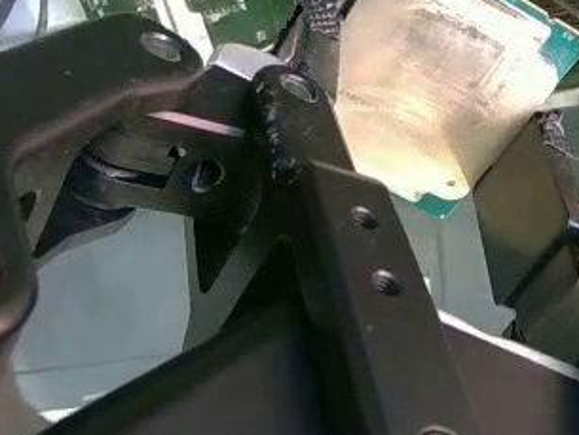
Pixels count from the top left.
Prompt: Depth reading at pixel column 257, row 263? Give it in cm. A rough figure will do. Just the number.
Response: 9

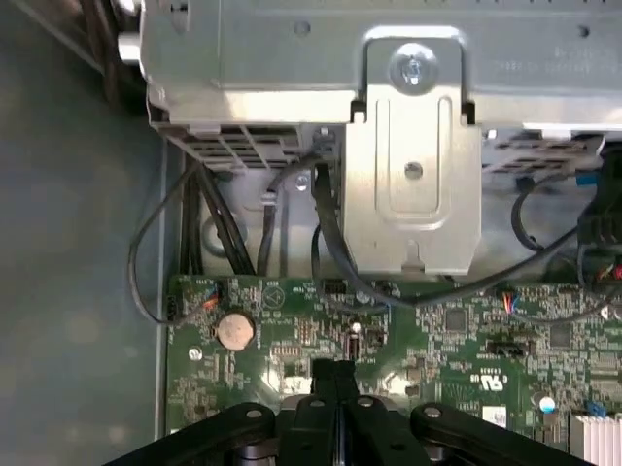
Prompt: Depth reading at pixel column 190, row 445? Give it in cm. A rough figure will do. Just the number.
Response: 9

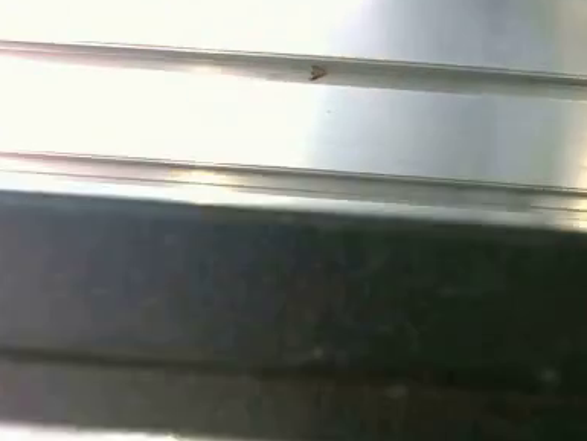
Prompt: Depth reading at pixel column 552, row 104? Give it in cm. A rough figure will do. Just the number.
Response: 21

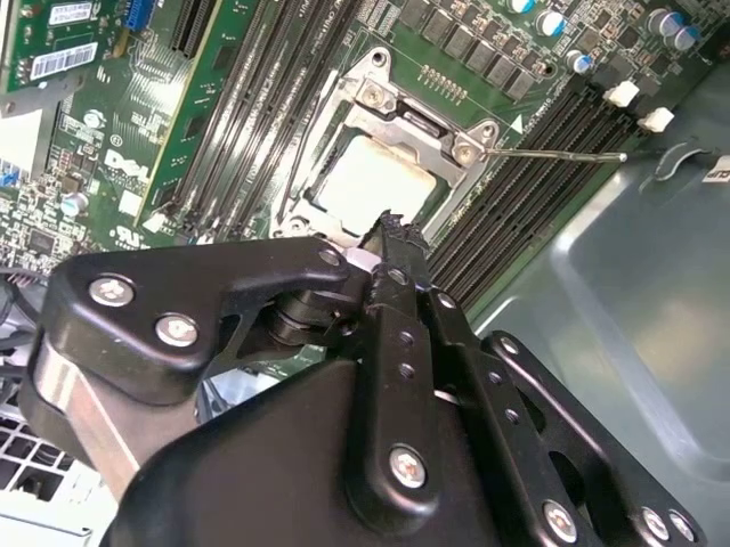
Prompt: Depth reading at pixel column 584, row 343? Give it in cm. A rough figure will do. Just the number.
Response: 18

